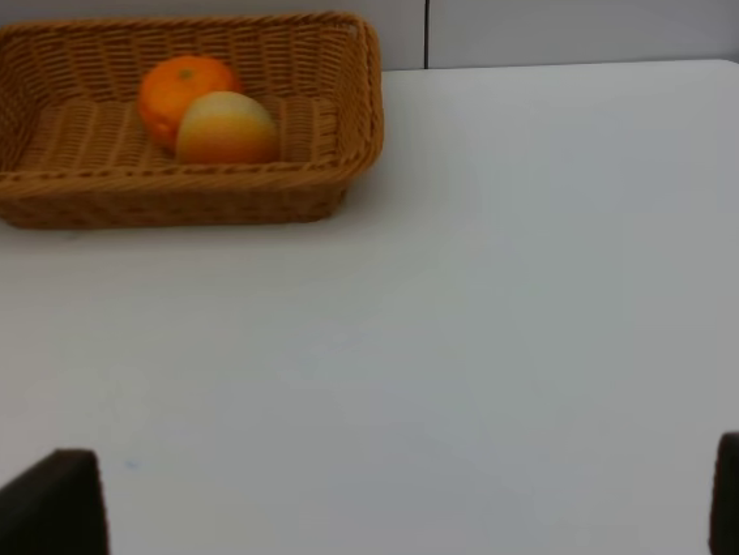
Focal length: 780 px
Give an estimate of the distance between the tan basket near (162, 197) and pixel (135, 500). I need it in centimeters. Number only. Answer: 19.3
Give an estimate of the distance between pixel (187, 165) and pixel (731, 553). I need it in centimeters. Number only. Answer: 42.6
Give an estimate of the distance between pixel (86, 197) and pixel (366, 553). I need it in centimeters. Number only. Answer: 28.3
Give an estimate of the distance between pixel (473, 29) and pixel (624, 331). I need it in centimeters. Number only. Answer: 30.1
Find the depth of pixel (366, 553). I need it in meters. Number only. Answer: 0.388
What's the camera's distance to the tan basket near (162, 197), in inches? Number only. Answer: 20.0
